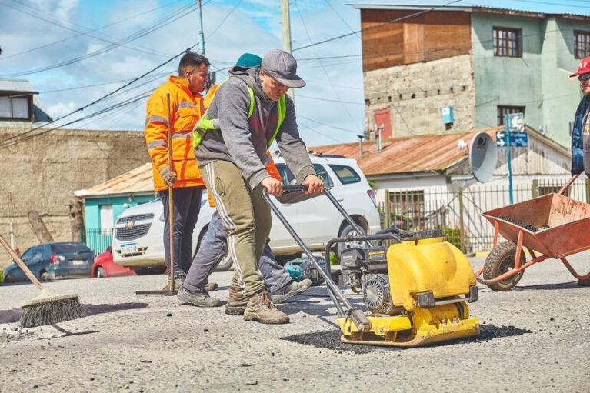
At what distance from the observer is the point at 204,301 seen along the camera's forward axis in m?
6.88

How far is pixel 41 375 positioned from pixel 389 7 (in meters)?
38.2

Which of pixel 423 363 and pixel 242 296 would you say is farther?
pixel 242 296

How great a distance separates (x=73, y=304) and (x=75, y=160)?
3572 cm

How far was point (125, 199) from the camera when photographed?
36903 mm

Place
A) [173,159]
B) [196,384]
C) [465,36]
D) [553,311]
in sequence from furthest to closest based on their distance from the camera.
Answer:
1. [465,36]
2. [173,159]
3. [553,311]
4. [196,384]

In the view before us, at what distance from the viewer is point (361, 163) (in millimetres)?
31751

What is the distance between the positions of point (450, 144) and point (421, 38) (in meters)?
12.2

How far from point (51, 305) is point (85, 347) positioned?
1.09 m

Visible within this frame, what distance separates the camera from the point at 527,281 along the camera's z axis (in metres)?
9.01

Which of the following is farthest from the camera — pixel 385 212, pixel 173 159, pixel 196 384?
pixel 385 212

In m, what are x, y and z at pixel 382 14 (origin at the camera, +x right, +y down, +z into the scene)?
(4.38, -9.12, 41.69)

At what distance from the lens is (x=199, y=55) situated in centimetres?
808

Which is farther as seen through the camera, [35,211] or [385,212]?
[35,211]

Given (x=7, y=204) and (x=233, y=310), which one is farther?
(x=7, y=204)

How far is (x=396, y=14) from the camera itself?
1604 inches

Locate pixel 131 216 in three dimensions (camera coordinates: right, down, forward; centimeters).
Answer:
(-278, 34, 1420)

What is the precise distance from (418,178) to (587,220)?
66.6 feet

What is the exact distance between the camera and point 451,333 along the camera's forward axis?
4845mm

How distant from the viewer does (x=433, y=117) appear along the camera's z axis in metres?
40.9

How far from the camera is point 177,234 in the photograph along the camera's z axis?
8.19 meters

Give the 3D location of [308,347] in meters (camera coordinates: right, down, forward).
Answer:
(0.08, 0.90, 4.95)

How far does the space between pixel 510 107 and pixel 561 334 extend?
3662 cm
